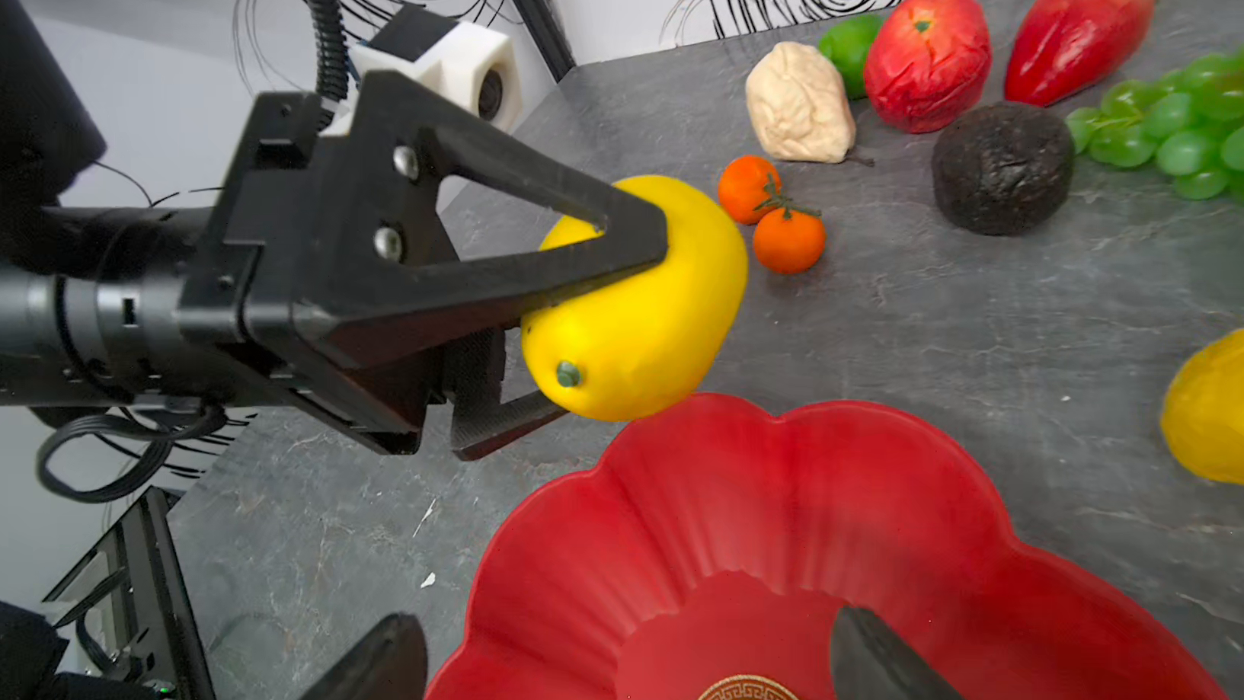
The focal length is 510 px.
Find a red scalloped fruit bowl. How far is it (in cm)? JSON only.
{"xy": [675, 569], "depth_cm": 24.1}
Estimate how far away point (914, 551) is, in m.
0.18
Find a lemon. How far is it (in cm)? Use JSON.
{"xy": [619, 350], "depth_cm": 12.4}
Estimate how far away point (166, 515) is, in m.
0.51
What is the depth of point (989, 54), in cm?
30.4
